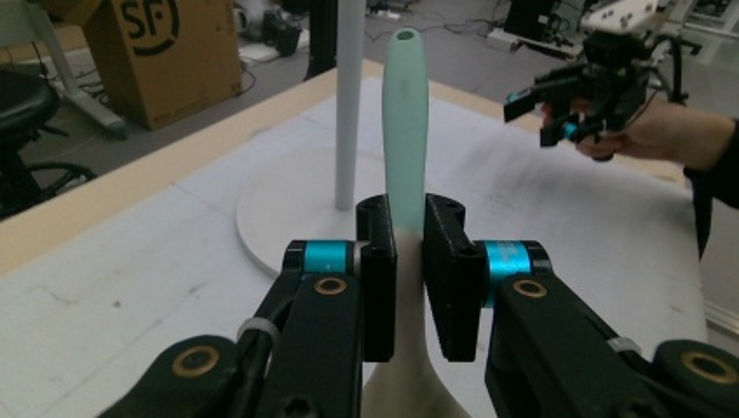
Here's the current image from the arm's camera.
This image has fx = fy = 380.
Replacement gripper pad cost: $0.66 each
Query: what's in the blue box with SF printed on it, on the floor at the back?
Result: The SF box is brown, not blue; contents not visible.
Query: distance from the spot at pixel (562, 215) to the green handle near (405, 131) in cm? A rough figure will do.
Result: Around 37 cm.
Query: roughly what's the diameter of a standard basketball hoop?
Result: 18 inches (about 46 cm)
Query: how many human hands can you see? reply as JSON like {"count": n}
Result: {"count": 1}
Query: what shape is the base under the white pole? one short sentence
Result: The base is a flat round disc.
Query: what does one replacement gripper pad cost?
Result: One replacement gripper pad costs $0.66.
